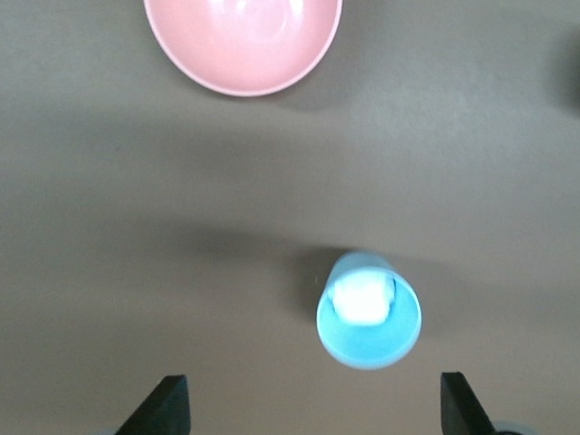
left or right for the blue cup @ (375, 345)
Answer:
Right.
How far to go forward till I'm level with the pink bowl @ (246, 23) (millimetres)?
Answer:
~186 mm.
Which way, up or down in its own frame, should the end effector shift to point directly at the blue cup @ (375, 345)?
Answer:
Down.
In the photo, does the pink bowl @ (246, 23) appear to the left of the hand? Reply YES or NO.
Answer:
YES.
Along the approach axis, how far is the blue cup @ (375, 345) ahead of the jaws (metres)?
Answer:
~0.171 m.
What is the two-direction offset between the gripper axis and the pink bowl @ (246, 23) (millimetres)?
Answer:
Left 62 mm; up 191 mm.
